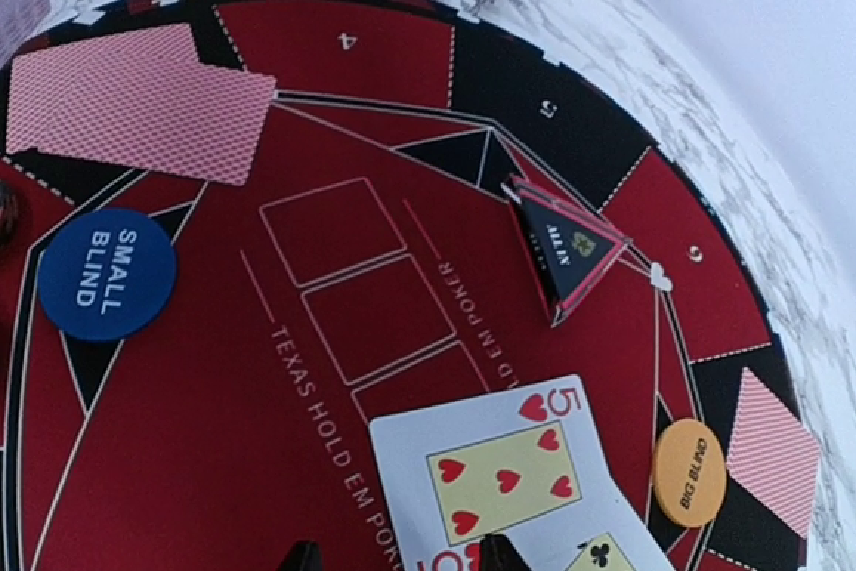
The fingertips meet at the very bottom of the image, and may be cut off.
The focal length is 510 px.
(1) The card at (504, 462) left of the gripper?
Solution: No
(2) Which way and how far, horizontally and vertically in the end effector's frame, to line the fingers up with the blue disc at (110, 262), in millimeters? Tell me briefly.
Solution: Go 94 millimeters left and 34 millimeters up.
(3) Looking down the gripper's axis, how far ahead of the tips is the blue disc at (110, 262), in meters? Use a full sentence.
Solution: The forward distance from the fingertips along the approach axis to the blue disc at (110, 262) is 0.079 meters.
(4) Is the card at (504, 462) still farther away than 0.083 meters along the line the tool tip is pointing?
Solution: No
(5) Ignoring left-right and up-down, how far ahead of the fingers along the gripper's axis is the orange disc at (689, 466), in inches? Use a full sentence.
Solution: The axial distance from the jaws to the orange disc at (689, 466) is 3.0 inches.
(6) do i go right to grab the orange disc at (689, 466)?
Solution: Yes
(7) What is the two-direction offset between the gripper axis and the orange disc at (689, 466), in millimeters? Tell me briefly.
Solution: You'd move 127 millimeters right and 59 millimeters down.
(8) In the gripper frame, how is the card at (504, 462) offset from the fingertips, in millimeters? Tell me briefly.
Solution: Move 37 millimeters right, 35 millimeters down and 66 millimeters forward.
